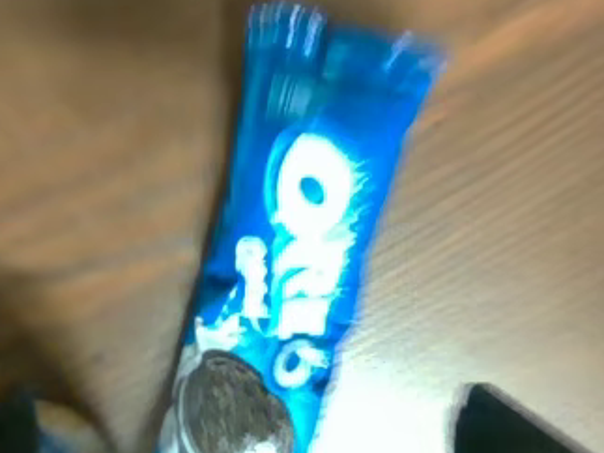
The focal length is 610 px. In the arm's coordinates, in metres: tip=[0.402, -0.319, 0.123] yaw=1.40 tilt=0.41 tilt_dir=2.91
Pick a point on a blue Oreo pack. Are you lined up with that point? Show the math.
Blue Oreo pack: at (339, 79)
Where the gripper would land: (230, 291)
Offset right in the picture ~ 0.033 m
Offset up in the picture ~ 0.068 m
Picture right, in the arm's axes = (cos(yaw), sin(yaw)) = (cos(1.40), sin(1.40)) = (0.170, 0.985)
Picture up, in the arm's axes = (-sin(yaw), cos(yaw)) = (-0.985, 0.170)
Move = offset right * picture right + offset up * picture up = 0.033 * (0.170, 0.985) + 0.068 * (-0.985, 0.170) = (-0.061, 0.044) m
Target = tip + move = (0.402, -0.319) + (-0.061, 0.044) = (0.341, -0.275) m
Length of the move = sqrt((-0.061)**2 + 0.044**2) = 0.075 m
Lined up (within 0.02 m)? 0.075 >= 0.02, so no
